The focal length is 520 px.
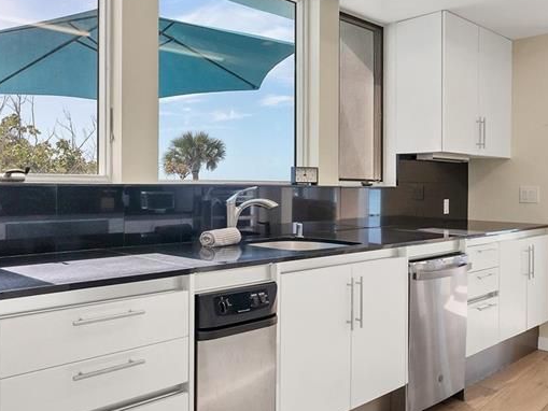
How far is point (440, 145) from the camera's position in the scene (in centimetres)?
369

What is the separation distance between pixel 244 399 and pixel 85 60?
5.12 feet

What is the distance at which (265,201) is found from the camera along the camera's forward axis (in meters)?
2.68

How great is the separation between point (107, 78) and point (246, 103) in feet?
3.07

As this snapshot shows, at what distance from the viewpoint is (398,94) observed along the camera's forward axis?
3929 millimetres

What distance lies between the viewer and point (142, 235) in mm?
2345

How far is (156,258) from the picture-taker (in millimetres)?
1945

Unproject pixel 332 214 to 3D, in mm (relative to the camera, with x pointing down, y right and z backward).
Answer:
(57, 350, -3396)

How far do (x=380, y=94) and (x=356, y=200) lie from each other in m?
0.93

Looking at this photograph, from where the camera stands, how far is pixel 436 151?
3.72m

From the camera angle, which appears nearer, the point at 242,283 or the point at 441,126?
the point at 242,283

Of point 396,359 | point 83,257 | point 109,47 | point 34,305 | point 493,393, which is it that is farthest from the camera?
point 493,393

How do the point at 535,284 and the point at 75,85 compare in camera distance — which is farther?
the point at 535,284

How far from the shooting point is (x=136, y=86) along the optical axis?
7.46 feet

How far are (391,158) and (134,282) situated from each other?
278cm

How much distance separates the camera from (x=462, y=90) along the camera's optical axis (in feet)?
12.7

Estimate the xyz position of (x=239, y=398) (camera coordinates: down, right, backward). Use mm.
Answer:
(692, -132, -1892)

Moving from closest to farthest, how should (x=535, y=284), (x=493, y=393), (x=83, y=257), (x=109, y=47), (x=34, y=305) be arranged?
(x=34, y=305), (x=83, y=257), (x=109, y=47), (x=493, y=393), (x=535, y=284)

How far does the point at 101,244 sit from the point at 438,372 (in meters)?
1.92

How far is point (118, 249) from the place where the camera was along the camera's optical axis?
7.20ft

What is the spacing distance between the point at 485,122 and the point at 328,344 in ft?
8.36

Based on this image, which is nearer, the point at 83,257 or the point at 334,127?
the point at 83,257

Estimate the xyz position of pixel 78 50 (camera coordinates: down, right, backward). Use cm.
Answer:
(-68, -86, -220)
